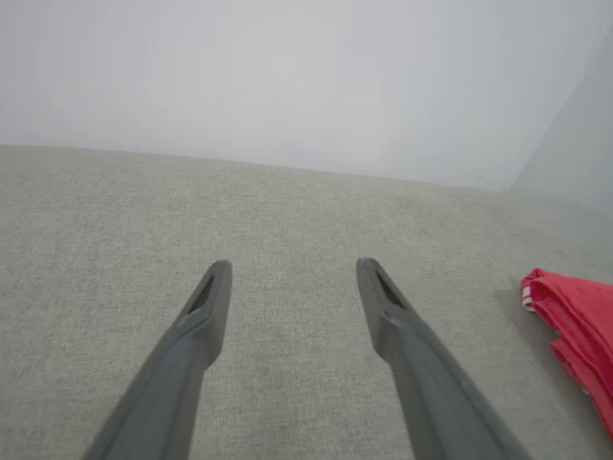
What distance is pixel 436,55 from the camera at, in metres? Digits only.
0.530
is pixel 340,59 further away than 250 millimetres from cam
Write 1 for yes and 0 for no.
1
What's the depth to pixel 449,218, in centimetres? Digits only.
35.5
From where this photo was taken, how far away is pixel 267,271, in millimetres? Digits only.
232
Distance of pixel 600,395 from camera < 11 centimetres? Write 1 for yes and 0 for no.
0
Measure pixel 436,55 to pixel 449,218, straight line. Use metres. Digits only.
0.340
